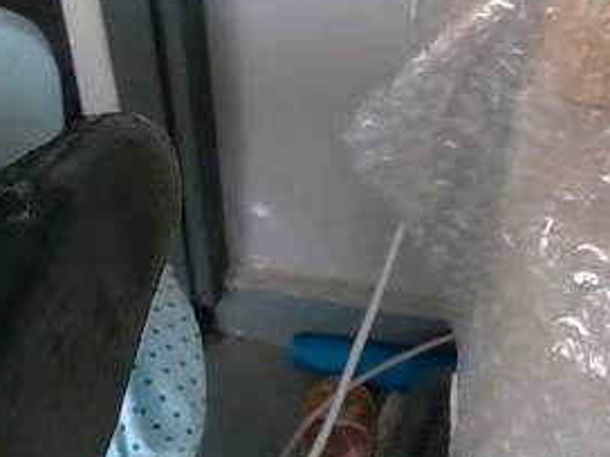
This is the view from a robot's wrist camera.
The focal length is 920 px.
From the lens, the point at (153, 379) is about 0.29 m away.
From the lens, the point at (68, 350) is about 0.08 m away.
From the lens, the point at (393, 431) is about 0.94 m away.
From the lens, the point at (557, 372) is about 0.23 m away.
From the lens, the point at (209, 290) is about 1.04 m away.
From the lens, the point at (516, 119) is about 0.20 m away.
